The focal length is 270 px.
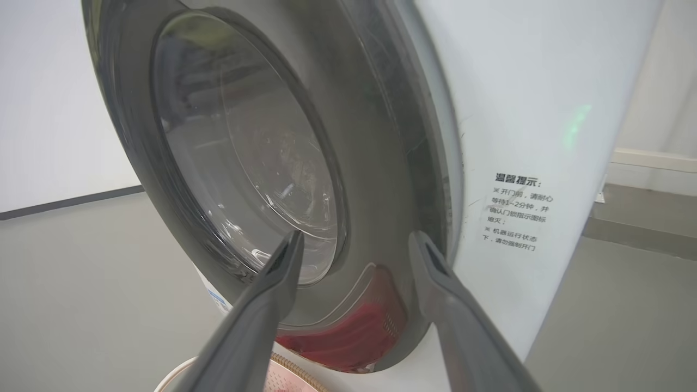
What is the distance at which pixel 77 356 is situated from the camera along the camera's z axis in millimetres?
578

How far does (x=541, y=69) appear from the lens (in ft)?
0.362

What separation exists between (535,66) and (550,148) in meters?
0.038

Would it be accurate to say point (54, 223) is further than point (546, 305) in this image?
Yes

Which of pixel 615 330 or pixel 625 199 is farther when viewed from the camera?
pixel 625 199

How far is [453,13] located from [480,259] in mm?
136

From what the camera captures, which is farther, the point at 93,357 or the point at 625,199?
the point at 625,199

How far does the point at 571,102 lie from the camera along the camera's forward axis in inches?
4.31

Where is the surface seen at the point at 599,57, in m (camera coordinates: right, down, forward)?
(0.097, -0.055, 0.099)

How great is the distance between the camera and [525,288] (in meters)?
0.159

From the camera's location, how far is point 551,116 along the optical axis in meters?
0.116

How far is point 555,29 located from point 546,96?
26mm

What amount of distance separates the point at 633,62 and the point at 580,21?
25 millimetres

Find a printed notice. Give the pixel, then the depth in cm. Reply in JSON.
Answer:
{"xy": [514, 212], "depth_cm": 14.3}

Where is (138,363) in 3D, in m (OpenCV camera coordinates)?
(-0.465, 0.362, 0.558)

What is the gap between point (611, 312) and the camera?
0.553 metres

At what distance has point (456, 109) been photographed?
136 mm

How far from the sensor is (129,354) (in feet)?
1.894
